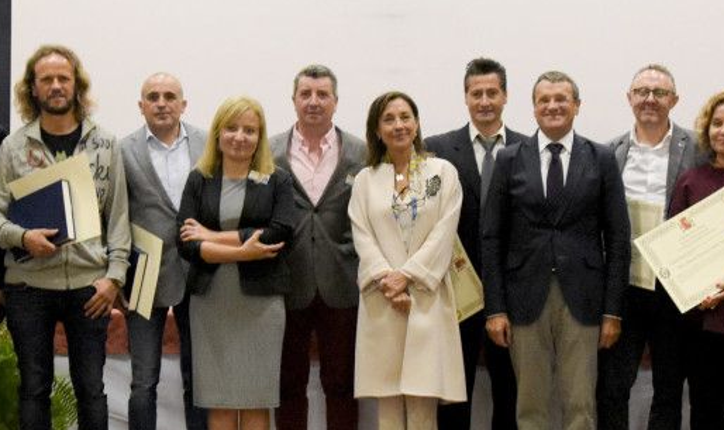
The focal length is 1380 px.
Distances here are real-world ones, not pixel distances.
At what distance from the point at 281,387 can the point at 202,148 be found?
903mm

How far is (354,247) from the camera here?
4.46m

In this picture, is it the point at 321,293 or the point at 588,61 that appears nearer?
the point at 321,293

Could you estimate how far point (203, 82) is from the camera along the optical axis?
7.25 metres

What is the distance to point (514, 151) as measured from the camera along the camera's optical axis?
14.2 feet

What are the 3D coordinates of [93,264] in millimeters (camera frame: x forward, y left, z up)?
(4216, 829, -152)

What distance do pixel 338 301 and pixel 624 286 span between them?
0.90m

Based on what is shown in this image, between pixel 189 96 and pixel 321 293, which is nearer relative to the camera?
pixel 321 293

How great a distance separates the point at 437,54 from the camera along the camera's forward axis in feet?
23.4

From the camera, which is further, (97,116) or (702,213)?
(97,116)

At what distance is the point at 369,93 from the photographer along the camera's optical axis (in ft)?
23.4

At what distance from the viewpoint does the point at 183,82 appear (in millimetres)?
7253

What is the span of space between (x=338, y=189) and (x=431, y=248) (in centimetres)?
43

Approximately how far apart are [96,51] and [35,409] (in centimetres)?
344

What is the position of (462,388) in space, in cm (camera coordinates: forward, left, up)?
(421, -31, -53)

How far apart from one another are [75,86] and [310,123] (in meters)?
0.76

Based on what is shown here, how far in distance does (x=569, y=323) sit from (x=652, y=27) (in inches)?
125

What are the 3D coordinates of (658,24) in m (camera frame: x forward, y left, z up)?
(7.01, -1.48, 0.95)

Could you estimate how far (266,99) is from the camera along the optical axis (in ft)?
23.7

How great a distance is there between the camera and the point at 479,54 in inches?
279

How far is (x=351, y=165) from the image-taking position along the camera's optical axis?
4.52m
